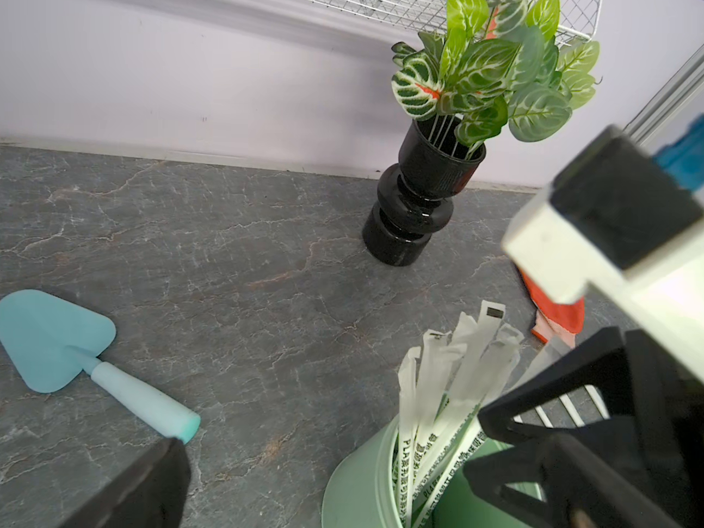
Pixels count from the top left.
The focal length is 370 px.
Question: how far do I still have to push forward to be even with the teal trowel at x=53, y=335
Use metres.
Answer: 0.198

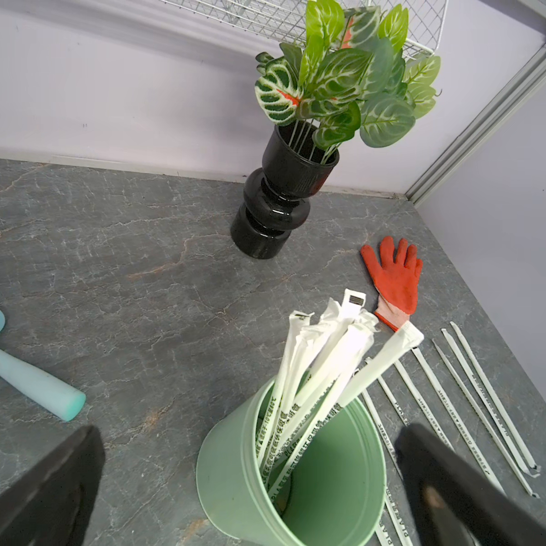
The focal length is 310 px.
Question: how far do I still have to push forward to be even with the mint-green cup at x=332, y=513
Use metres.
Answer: 0.070

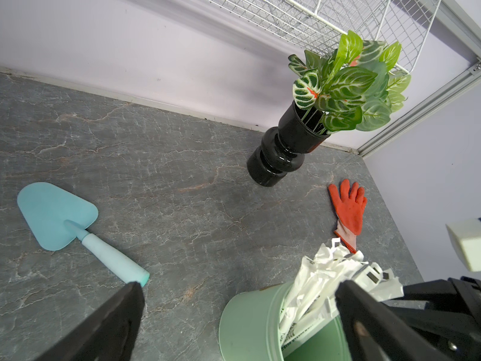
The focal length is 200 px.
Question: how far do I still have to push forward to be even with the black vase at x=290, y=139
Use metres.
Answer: 0.299

